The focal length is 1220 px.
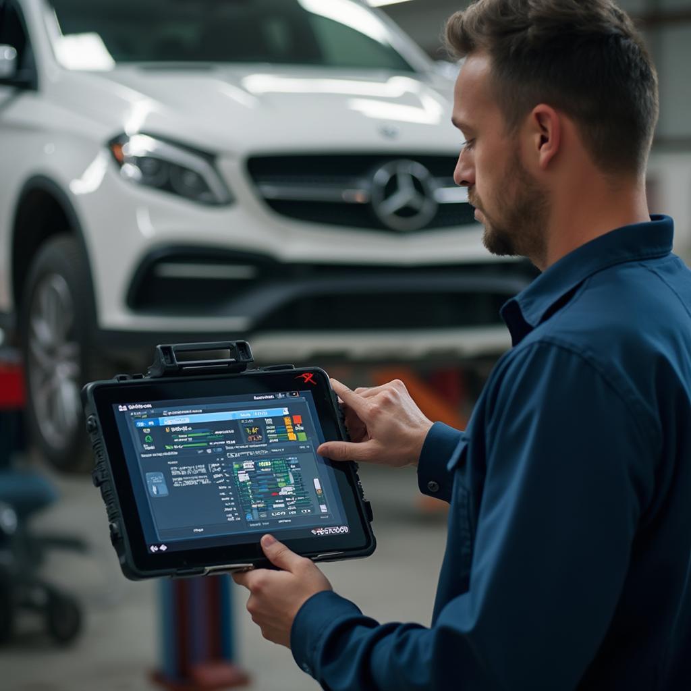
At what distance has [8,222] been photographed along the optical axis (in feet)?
11.9

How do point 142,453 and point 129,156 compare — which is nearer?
point 142,453

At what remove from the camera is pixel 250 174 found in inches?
130

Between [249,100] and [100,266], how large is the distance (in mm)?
623

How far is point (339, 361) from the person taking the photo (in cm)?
332

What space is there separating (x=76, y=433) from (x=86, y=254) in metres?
0.48

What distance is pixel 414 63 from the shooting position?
408cm

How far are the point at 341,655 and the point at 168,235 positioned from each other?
2236 millimetres

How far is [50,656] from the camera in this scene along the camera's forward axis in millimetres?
3832

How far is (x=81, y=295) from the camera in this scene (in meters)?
3.28

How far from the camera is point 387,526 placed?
489 centimetres

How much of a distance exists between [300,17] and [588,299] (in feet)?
10.8

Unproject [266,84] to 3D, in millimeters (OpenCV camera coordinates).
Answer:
(-228, -753, 3523)

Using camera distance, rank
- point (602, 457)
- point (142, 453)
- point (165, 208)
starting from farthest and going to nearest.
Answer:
point (165, 208)
point (142, 453)
point (602, 457)

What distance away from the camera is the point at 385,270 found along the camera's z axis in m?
3.36

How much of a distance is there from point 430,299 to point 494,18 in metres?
2.38

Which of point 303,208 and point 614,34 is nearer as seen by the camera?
point 614,34

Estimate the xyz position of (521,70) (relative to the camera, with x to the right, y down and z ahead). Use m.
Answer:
(0.15, -0.23, 1.02)

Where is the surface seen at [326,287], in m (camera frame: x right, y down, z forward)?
(-0.05, -0.15, 3.22)

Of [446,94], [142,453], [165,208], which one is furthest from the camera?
[446,94]

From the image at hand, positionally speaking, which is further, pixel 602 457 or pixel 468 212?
pixel 468 212

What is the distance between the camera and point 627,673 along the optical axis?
98cm

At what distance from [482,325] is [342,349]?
1.42 ft
